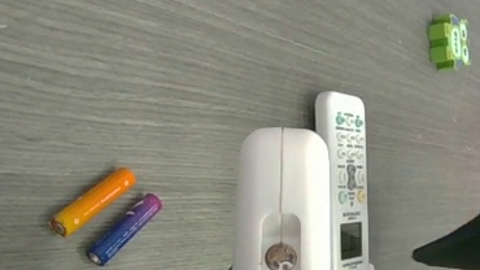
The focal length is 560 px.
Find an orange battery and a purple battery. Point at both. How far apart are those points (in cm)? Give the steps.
Orange battery: at (90, 204), depth ≈ 24.5 cm
Purple battery: at (143, 210), depth ≈ 26.8 cm
Difference in the image plane ≈ 1.7 cm
Depth difference = 26.8 - 24.5 = 2.3 cm
Straight-line distance = √(difference in the image plane² + depth difference²) = √(1.7² + 2.3²) = 2.9 cm
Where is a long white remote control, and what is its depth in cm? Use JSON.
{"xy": [337, 108], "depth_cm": 38.7}
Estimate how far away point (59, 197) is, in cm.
24.3
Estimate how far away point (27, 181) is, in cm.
23.2
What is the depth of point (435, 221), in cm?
57.2
